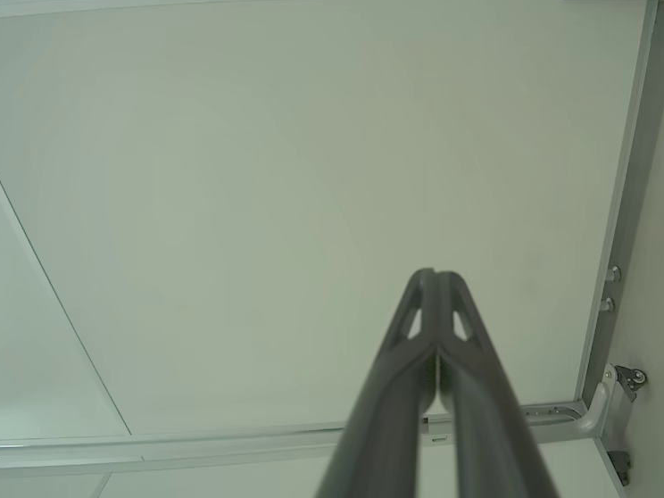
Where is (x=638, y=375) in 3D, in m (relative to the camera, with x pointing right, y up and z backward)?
(0.637, -0.268, -0.805)

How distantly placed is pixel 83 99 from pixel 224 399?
0.717 metres

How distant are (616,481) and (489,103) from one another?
32.25 inches

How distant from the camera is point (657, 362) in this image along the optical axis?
2.503ft

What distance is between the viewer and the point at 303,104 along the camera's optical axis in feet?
2.567

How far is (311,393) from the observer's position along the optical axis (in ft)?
3.616

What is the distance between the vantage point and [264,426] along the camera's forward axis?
3.854 ft

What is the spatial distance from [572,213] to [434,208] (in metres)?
0.282

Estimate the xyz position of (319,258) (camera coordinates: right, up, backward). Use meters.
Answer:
(-0.023, -0.020, -0.923)

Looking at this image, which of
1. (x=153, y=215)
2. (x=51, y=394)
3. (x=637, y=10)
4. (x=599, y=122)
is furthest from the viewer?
(x=51, y=394)

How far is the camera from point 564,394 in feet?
3.359

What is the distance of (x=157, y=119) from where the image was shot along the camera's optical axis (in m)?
0.830

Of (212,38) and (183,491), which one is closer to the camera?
(212,38)

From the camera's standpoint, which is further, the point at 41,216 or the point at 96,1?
the point at 41,216

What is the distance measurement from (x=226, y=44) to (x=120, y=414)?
932 millimetres

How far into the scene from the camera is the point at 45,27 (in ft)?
2.569

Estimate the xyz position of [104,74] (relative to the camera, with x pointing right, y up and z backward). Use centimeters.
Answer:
(-37.3, 29.2, -80.6)

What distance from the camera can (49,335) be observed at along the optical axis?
1.086 metres

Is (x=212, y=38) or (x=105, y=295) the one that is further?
(x=105, y=295)

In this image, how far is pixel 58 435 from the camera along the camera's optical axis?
1253 mm

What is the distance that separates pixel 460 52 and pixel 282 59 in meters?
0.299

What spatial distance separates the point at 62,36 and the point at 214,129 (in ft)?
0.876

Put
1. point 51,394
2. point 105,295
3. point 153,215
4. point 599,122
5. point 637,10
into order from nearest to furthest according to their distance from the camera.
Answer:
point 637,10 < point 599,122 < point 153,215 < point 105,295 < point 51,394
